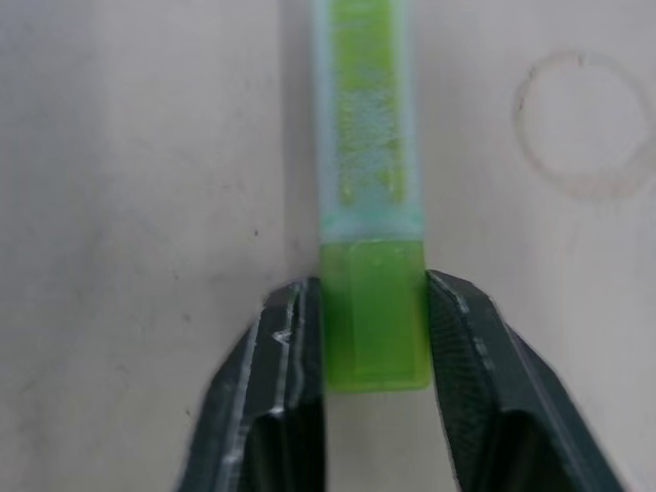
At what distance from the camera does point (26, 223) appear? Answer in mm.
about 97 millimeters
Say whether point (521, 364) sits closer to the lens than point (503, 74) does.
yes
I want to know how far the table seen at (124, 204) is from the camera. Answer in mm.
about 100 millimeters
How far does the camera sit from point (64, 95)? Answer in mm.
about 103 millimeters
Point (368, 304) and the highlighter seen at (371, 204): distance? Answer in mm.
about 23 millimeters
